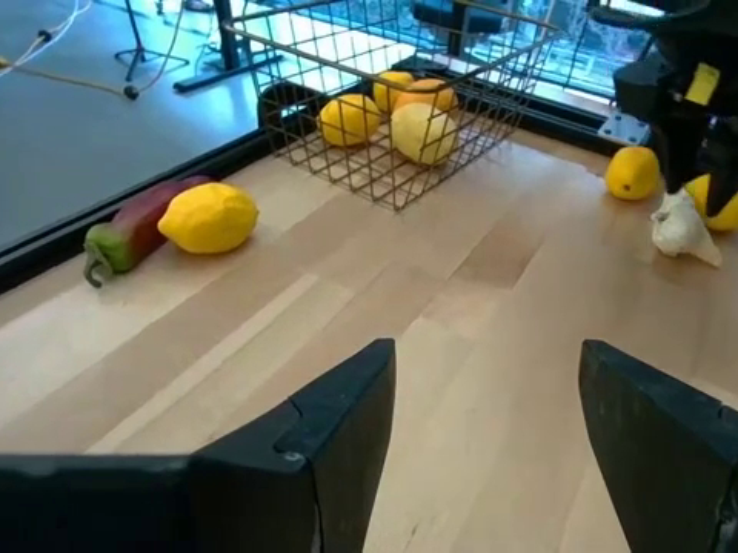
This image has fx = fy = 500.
Filling the blank in 'the yellow lemon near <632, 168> is to the ___ of the yellow fruit near <206, 223>', which word makes it false, left or right? Return JSON.
Answer:
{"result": "left"}
Which half of the photo would you search to find the yellow lemon, left or right? Return JSON.
Answer:
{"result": "right"}
After turning this image 90 degrees to the right, is the yellow fruit near <206, 223> in the bottom or top half? Return JSON.
Answer:
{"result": "top"}
